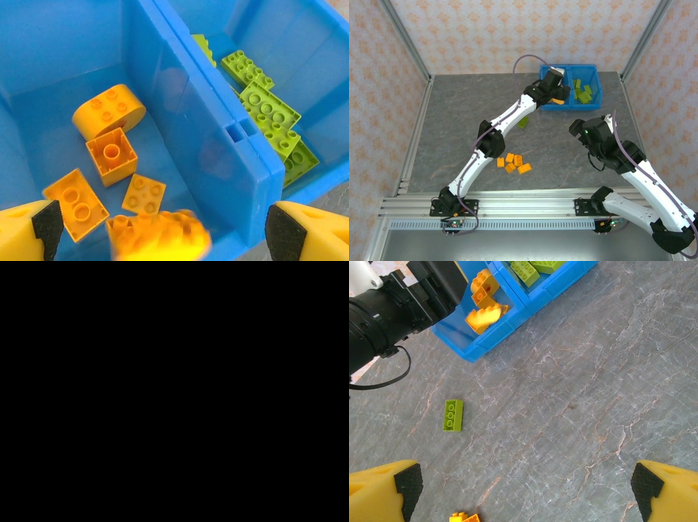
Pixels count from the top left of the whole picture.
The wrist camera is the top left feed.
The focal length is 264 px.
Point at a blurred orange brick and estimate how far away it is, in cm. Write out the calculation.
Location: (158, 242)
Edge pixels: (111, 247), (210, 236)
Span in the image = sqrt((210 - 111)^2 + (247 - 236)^2) = 100 px
Physical span ≈ 6.3 cm
Distance = focal length * physical span / span in the image = 264 * 6.3 / 100 = 16.6 cm
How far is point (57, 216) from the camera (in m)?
0.091
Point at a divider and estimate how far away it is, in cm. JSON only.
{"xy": [178, 89], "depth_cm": 20.0}
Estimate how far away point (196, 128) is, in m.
0.190
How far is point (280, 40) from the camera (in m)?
0.285
